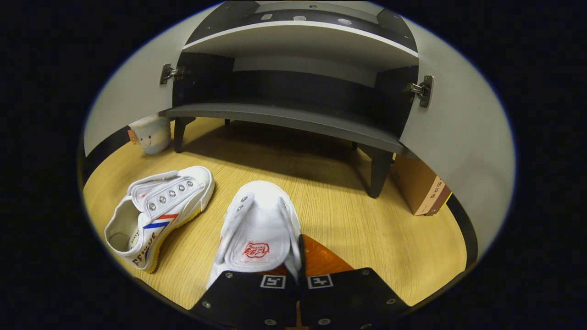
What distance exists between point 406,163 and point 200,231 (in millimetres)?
440

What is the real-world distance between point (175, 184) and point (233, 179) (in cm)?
11.8

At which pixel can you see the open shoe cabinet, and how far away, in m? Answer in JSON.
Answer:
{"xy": [284, 119], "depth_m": 0.190}

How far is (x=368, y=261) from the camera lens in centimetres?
14.3

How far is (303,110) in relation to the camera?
9.71 inches

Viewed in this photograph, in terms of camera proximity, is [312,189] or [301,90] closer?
[312,189]

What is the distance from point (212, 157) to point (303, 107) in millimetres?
232

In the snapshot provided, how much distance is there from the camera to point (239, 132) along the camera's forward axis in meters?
0.421

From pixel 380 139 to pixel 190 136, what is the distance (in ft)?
1.564

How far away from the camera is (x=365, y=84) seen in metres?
0.353

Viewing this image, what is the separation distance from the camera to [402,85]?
19.9 cm

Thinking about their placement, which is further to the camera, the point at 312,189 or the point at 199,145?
the point at 199,145

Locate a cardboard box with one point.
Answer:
(419, 187)

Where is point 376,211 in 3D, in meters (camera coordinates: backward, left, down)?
(-0.229, -0.153, 0.092)

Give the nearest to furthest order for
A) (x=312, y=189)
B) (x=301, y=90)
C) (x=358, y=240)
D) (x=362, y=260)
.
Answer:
(x=362, y=260)
(x=358, y=240)
(x=312, y=189)
(x=301, y=90)

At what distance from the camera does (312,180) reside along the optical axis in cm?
28.4

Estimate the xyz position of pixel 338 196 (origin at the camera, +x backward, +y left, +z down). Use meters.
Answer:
(-0.255, -0.081, 0.059)

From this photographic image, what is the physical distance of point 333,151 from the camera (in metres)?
0.405

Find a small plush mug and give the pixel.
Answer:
[150,133]

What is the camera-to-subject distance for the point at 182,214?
0.418 ft
